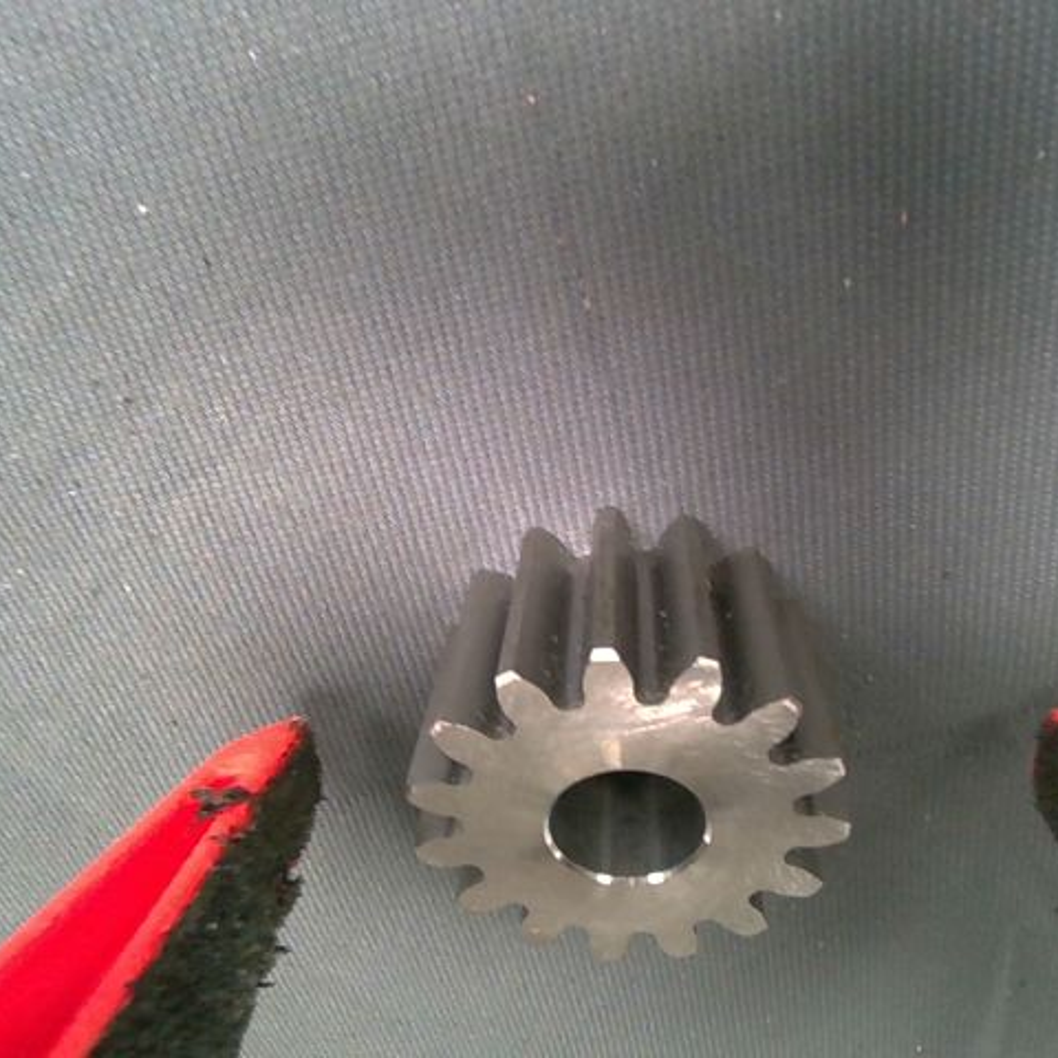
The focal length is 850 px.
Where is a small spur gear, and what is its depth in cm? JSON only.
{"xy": [629, 759], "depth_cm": 7.8}
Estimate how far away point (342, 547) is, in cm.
9.6
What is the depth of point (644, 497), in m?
0.094
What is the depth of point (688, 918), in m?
0.089
